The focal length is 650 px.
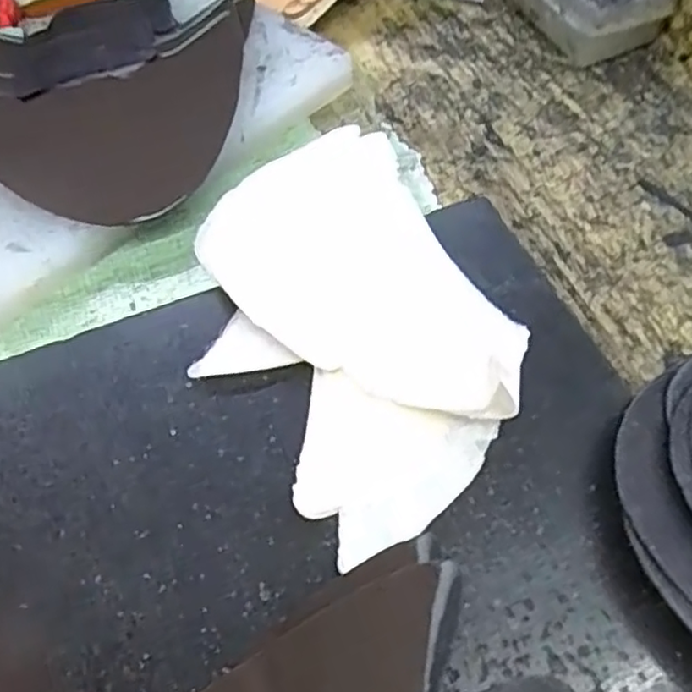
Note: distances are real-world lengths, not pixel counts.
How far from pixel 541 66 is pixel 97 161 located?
0.319m

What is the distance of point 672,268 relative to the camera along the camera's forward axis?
362mm

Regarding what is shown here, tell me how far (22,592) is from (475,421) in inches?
7.94

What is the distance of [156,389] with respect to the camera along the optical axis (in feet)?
1.015

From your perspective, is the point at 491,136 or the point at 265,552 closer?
the point at 265,552

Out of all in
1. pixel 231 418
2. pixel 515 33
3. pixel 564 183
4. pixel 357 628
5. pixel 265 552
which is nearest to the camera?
pixel 357 628

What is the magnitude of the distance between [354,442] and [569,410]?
0.098m

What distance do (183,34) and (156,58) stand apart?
0.035 metres

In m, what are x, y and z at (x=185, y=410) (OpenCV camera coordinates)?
(-0.075, 0.030, 0.303)

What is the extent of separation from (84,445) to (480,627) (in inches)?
7.41

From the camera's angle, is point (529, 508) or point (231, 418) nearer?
point (529, 508)

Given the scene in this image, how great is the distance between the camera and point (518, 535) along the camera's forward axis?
26.6 cm

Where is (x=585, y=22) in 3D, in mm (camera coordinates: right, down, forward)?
(154, -207, 416)

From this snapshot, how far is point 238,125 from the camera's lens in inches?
15.89

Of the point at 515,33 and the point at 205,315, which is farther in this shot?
the point at 515,33

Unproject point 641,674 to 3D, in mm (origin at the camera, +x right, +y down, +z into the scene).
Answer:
(107, 119, 236)

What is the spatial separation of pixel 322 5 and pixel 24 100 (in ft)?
0.709

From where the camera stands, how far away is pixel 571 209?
0.391 m

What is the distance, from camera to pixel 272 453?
290mm

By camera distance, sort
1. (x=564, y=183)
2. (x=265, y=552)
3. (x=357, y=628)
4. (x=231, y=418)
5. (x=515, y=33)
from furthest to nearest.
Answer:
(x=515, y=33) → (x=564, y=183) → (x=231, y=418) → (x=265, y=552) → (x=357, y=628)

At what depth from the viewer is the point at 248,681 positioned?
0.232m

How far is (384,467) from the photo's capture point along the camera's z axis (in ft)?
0.927

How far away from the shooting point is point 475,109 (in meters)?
0.437
